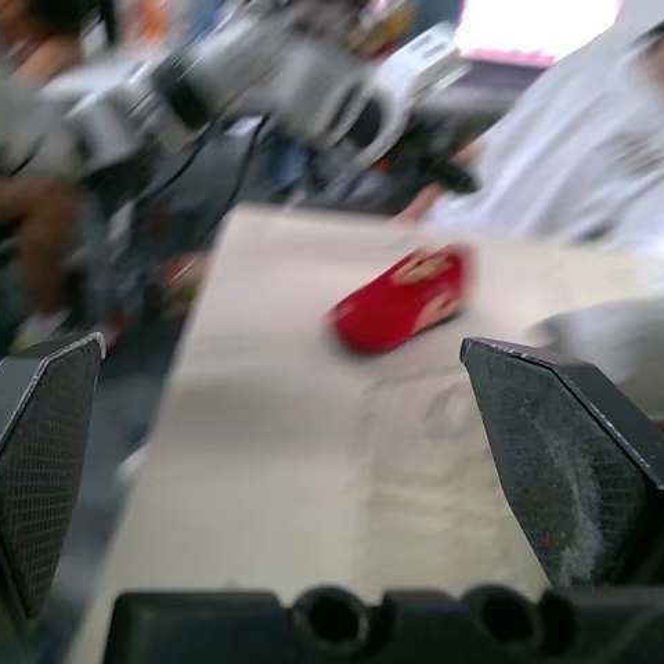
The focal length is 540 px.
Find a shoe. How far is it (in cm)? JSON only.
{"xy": [422, 291], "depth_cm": 48.3}
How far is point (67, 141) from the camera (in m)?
0.366
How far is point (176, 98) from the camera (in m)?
0.376
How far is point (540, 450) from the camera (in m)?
0.078
